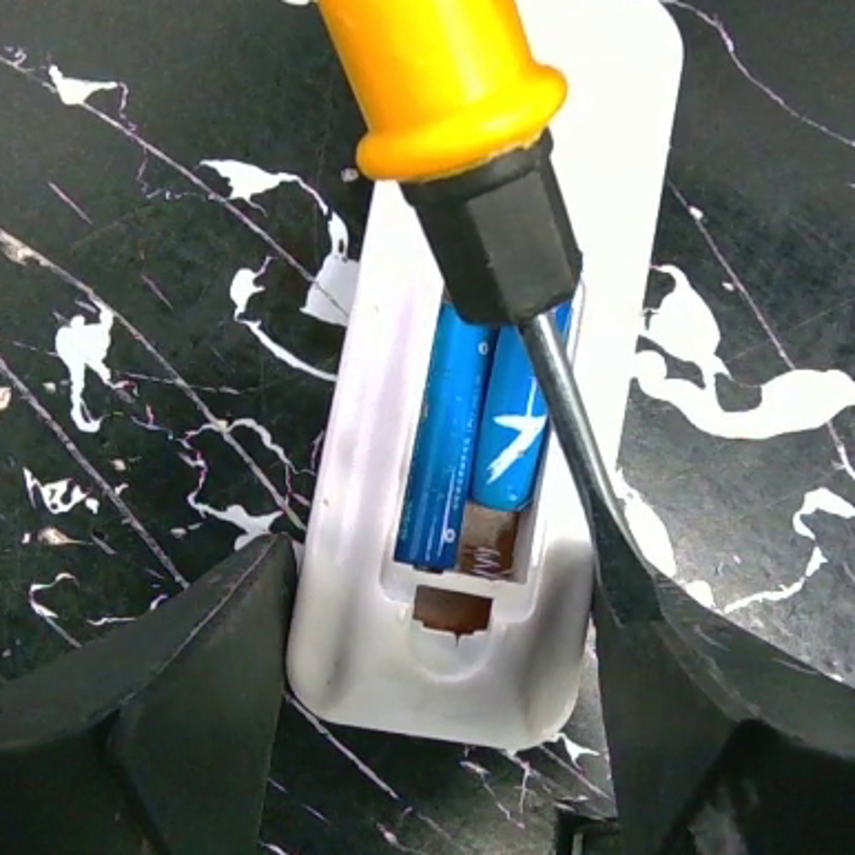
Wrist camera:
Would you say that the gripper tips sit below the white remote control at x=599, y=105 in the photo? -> yes
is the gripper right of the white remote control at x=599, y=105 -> no
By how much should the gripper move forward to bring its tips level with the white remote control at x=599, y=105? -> 5.3 cm
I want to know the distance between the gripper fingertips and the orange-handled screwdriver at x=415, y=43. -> 9.5 cm
